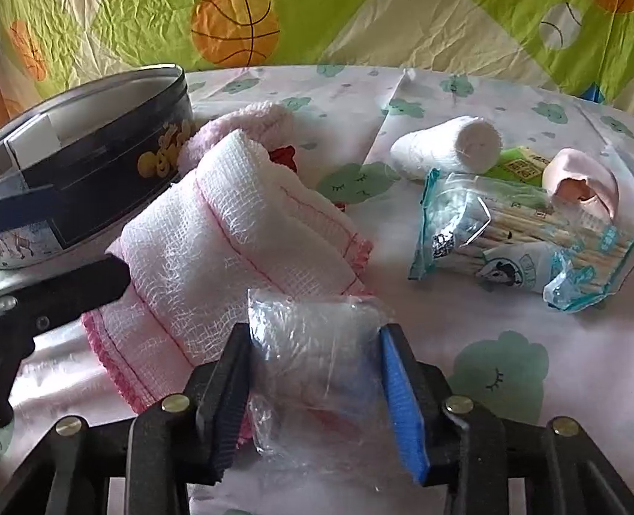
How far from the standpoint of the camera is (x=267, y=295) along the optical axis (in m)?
0.125

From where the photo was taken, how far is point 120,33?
0.486 meters

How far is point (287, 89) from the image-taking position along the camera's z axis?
425 millimetres

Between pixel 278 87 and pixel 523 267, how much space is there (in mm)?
388

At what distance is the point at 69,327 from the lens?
0.161 meters

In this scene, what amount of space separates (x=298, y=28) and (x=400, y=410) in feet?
1.652

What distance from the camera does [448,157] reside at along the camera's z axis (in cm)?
17.4

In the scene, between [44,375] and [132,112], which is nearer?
[44,375]

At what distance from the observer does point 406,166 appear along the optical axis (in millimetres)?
224

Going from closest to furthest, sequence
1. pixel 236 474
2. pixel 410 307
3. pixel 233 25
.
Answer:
pixel 236 474 → pixel 410 307 → pixel 233 25

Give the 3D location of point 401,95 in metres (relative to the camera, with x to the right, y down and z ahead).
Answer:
(0.093, -0.177, 0.368)

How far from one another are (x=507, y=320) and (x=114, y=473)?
0.518 feet

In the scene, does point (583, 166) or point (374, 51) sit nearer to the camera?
point (583, 166)

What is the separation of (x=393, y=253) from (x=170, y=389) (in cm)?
12.5

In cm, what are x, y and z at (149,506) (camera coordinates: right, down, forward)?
(-2.8, 4.2, 4.7)

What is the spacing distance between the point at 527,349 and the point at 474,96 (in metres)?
0.336

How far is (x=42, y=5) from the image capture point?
45.2 cm

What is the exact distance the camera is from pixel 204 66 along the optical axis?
515 mm

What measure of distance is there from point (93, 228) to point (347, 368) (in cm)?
20.5

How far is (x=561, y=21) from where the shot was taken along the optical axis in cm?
31.8

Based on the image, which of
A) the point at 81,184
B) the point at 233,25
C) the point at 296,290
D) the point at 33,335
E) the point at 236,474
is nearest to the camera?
the point at 33,335

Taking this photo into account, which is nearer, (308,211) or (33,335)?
(33,335)

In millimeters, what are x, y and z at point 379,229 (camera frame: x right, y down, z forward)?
(35, -15, 202)
